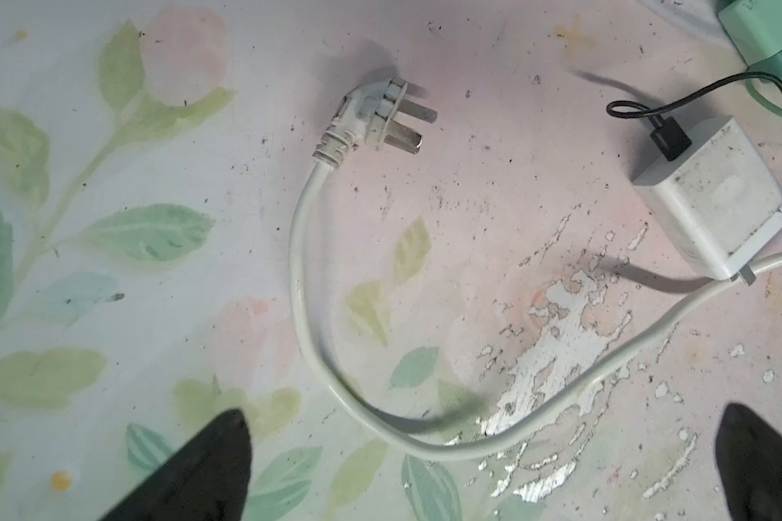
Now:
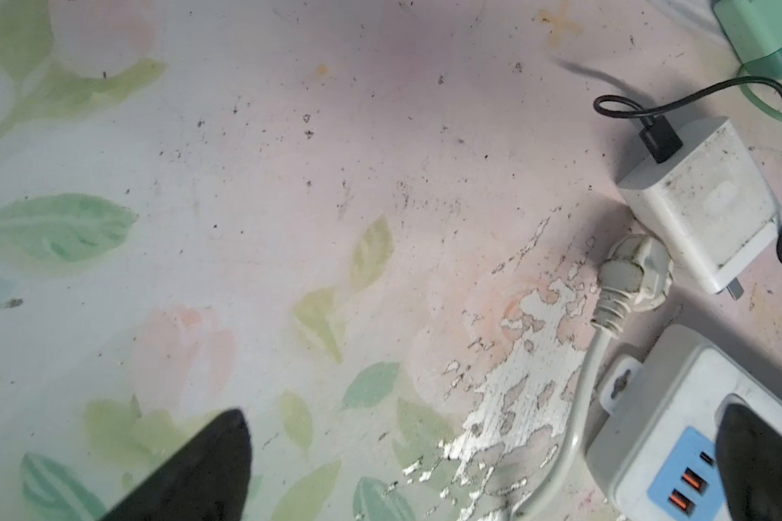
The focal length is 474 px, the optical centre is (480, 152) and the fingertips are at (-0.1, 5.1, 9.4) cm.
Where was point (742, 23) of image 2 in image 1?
[744, 29]
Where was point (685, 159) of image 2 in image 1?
[692, 156]
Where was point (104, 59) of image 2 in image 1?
[184, 90]
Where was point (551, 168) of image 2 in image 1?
[570, 169]
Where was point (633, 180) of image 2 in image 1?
[646, 177]
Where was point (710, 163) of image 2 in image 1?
[716, 158]
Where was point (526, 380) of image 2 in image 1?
[554, 363]
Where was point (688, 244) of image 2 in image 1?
[698, 234]
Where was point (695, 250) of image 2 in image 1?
[706, 239]
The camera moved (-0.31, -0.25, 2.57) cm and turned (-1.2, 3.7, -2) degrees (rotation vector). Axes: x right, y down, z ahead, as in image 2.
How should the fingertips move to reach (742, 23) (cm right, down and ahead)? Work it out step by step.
Same point in image 1: (744, 29)
Lens distortion: small
Corrected for the turn = (744, 29) rotated by (1.2, -3.7, 2) degrees = (711, 31)
Parallax in x = 711 - 742 = -31 px
Pixels from centre = 711 - 480 = 231 px
Depth = (focal length × move right - pixels from centre × move ahead) / parallax = (474 × (-0.31) - 231 × 2.57) / (-31) = (-146.94 - 593.67) / (-31) = -740.61 / (-31) = 23.9 cm
Right of the camera ≈ 13.3 cm
Down from the camera ≈ -6.1 cm
Offset = (right, down, depth) - fingertips = (13.3, -6.1, 23.9) - (-0.1, 5.1, 9.4) = (13.4, -11.2, 14.5) cm
If I closed now, would that point be between the fingertips? no
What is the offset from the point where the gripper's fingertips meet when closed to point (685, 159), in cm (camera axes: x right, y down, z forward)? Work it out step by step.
Same point in image 1: (692, 156)
Lens distortion: small
Corrected for the turn = (692, 156) rotated by (1.2, -3.7, 2) degrees = (656, 153)
Parallax in x = 656 - 685 = -29 px
Pixels from centre = 656 - 480 = 176 px
Depth = (focal length × move right - pixels from centre × move ahead) / parallax = (474 × (-0.31) - 176 × 2.57) / (-29) = (-146.94 - 452.32) / (-29) = -599.26 / (-29) = 20.7 cm
Right of the camera = (x - centre x) × depth / focal length = (685 - 480) × 20.7 / 474 = 9.0 cm
Down from the camera = (y - centre y) × depth / focal length = (159 - 152) × 20.7 / 474 = 0.3 cm
Offset = (right, down, depth) - fingertips = (9.0, 0.3, 20.7) - (-0.1, 5.1, 9.4) = (9.1, -4.8, 11.3) cm
If I closed now, would that point be between the fingertips? no
